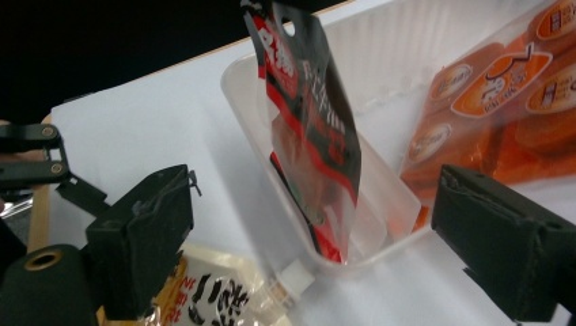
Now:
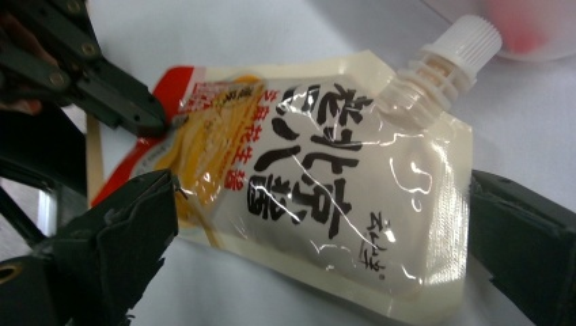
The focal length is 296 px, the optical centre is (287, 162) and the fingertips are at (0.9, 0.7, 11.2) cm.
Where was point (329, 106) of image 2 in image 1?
[224, 300]
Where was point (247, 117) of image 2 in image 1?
[171, 299]
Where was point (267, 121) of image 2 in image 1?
[185, 307]
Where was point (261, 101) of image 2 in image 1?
[182, 287]
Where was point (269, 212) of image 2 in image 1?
out of view
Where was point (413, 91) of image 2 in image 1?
[268, 300]
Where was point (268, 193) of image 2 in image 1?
out of view
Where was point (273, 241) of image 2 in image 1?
out of view
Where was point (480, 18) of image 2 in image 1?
[301, 265]
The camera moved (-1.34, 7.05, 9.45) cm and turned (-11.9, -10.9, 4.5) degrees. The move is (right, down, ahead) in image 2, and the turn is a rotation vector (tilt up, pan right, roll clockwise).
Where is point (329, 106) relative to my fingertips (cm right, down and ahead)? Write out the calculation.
Match in image 1: (224, 300)
Lens distortion: small
Corrected for the turn = (224, 300) rotated by (11.9, 10.9, -4.5) degrees = (291, 231)
Disparity in y = 231 - 106 = 125 px
Pixels from centre = 231 - 162 = 69 px
Depth = (focal length × move down - pixels from centre × move ahead) / disparity = (296 × 7.05 - 69 × 9.45) / 125 = (2086.8 - 652.05) / 125 = 1434.75 / 125 = 11.5 cm
Right of the camera = (x - centre x) × depth / focal length = (329 - 287) × 11.5 / 296 = 1.6 cm
Down from the camera = (y - centre y) × depth / focal length = (106 - 162) × 11.5 / 296 = -2.2 cm
Offset = (right, down, depth) - fingertips = (1.6, -2.2, 11.5) - (0.9, 0.7, 11.2) = (0.7, -2.9, 0.3) cm
Would the fingertips close on that exact spot? no
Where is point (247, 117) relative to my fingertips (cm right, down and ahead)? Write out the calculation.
Match in image 1: (171, 299)
Lens distortion: small
Corrected for the turn = (171, 299) rotated by (11.9, 10.9, -4.5) degrees = (245, 231)
Disparity in y = 231 - 117 = 114 px
Pixels from centre = 231 - 162 = 69 px
Depth = (focal length × move down - pixels from centre × move ahead) / disparity = (296 × 7.05 - 69 × 9.45) / 114 = (2086.8 - 652.05) / 114 = 1434.75 / 114 = 12.6 cm
Right of the camera = (x - centre x) × depth / focal length = (247 - 287) × 12.6 / 296 = -1.7 cm
Down from the camera = (y - centre y) × depth / focal length = (117 - 162) × 12.6 / 296 = -1.9 cm
Offset = (right, down, depth) - fingertips = (-1.7, -1.9, 12.6) - (0.9, 0.7, 11.2) = (-2.6, -2.6, 1.4) cm
Would the fingertips close on that exact spot? no
